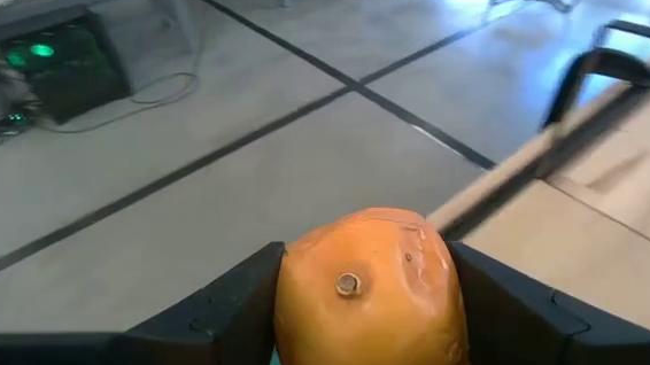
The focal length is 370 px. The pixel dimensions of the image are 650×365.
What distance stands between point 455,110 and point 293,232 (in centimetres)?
106.8

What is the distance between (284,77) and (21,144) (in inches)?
58.01

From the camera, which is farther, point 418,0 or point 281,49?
point 418,0

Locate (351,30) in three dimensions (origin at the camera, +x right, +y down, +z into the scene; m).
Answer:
(0.194, -1.082, 2.676)

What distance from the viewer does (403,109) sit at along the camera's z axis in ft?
6.32

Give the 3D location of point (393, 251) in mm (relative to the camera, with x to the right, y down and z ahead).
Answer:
(16, 16, 84)

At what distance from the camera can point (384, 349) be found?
0.07 m

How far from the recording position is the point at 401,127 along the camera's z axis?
181.5 cm

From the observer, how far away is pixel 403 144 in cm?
172.8

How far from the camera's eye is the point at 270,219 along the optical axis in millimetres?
1484

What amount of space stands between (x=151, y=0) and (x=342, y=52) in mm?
1427

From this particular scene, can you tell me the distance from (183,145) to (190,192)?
1.183 feet

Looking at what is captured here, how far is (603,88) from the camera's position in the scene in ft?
1.52

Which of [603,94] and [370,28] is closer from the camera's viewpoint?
[603,94]

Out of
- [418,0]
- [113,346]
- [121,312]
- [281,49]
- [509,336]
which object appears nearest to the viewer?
[113,346]

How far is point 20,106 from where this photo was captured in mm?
2121

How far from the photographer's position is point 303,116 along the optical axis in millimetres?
1966

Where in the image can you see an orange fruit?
(369, 300)
